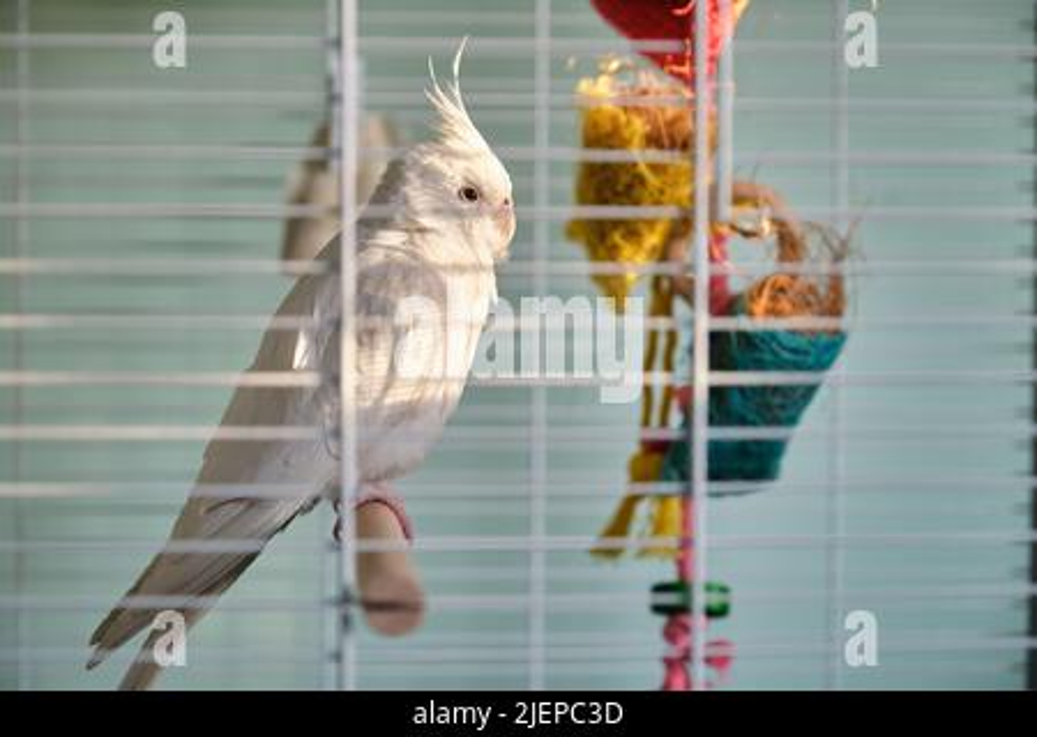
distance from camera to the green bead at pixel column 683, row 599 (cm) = 98
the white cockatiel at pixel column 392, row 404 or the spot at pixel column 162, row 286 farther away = spot at pixel column 162, row 286
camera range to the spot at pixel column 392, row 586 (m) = 1.02
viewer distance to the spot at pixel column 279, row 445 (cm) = 96
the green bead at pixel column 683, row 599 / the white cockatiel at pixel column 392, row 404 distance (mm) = 150
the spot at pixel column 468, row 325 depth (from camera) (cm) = 96
